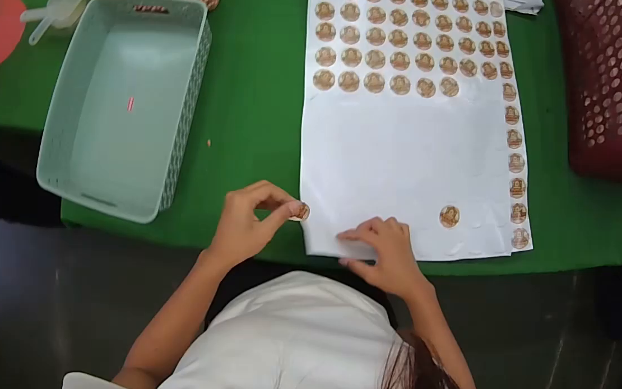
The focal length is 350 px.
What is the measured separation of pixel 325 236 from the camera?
1.477ft

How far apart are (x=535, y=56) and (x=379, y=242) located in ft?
1.380

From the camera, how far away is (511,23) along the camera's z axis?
0.469 meters

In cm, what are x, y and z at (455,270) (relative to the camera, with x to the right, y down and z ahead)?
(21.7, 12.0, 48.0)

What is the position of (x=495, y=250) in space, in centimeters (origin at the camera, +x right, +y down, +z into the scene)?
(26.5, 8.9, 44.2)

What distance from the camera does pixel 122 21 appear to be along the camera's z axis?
1.498ft

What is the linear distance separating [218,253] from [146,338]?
0.134 m

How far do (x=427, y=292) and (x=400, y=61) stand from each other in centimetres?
33.1

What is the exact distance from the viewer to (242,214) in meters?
0.357

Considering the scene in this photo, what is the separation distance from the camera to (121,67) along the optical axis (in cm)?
48.9

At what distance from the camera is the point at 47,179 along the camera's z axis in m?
0.409

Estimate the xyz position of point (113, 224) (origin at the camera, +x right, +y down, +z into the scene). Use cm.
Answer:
(-31.2, 5.8, 48.2)

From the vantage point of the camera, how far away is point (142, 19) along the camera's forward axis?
45.8 centimetres

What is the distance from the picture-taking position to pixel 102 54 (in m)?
0.466

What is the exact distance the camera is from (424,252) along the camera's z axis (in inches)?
18.35
